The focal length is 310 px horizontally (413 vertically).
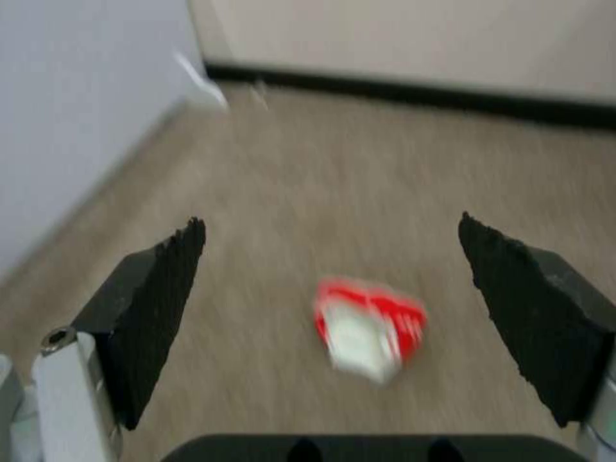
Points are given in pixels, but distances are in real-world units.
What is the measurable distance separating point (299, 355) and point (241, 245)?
20.9 cm

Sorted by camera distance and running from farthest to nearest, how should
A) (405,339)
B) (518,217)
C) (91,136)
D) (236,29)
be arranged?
(236,29) > (91,136) > (518,217) > (405,339)

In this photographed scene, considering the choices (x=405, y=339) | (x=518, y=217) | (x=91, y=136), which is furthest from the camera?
(x=91, y=136)

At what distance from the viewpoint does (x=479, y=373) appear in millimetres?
415

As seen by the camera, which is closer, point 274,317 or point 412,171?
point 274,317

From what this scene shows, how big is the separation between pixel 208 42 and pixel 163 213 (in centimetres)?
48.1

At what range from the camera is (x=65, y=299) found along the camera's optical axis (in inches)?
22.13

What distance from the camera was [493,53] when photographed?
2.151 ft

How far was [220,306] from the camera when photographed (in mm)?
518

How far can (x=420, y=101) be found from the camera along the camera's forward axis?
0.77 meters

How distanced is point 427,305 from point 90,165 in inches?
28.82

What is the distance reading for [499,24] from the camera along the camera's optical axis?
0.62m

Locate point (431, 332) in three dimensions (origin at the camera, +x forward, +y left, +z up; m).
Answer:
(0.454, -0.181, -0.111)

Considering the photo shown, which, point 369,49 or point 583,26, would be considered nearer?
point 583,26

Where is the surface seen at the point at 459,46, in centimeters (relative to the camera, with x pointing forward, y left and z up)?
(67.4, -32.9, 30.1)

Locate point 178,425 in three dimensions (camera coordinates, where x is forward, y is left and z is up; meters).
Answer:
(0.420, 0.175, -0.197)

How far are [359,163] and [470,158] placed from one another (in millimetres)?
231

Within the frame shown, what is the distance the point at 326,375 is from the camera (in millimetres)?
436

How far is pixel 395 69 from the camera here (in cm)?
75.7

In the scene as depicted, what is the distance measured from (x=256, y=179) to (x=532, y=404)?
557 millimetres

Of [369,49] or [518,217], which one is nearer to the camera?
[518,217]

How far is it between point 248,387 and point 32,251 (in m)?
0.52

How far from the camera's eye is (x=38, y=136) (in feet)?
1.96
